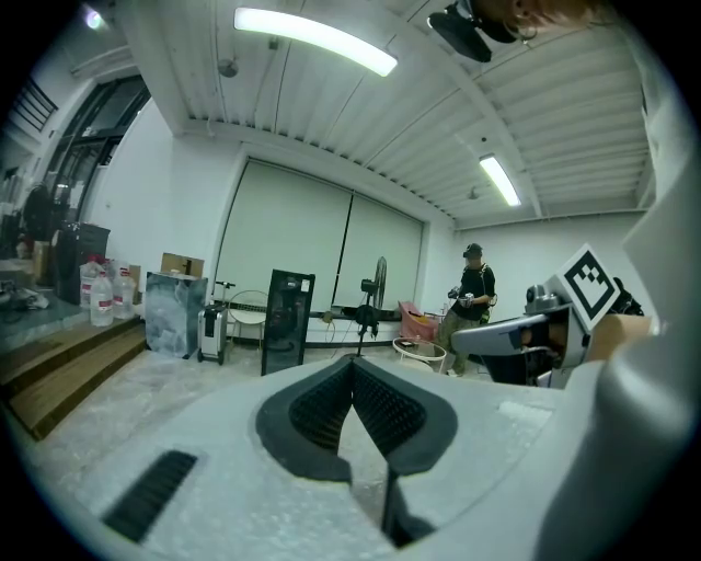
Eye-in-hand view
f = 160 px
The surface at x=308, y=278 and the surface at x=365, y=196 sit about 210 cm from each other.
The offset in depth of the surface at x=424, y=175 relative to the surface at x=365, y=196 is -48 cm.
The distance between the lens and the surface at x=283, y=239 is 231 cm.
